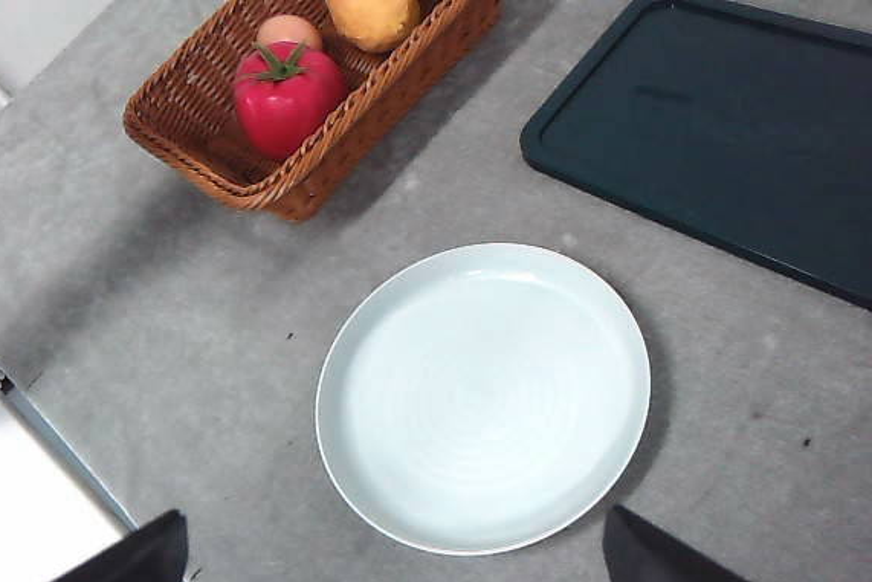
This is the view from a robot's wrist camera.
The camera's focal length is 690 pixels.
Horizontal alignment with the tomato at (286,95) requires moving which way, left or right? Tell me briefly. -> Confirmed: left.
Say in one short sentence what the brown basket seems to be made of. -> It seems to be made of woven wicker.
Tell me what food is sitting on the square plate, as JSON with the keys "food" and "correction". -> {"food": null, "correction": "The plate is round, not square, and it is empty."}
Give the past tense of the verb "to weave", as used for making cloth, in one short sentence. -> The past tense of "to weave" is "wove".
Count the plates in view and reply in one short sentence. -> There is one plate.
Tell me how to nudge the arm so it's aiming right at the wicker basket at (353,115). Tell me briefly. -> 3 centimetres to the left and 6 centimetres up.
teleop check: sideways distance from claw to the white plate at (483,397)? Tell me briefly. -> Probably 5 centimetres to the right.
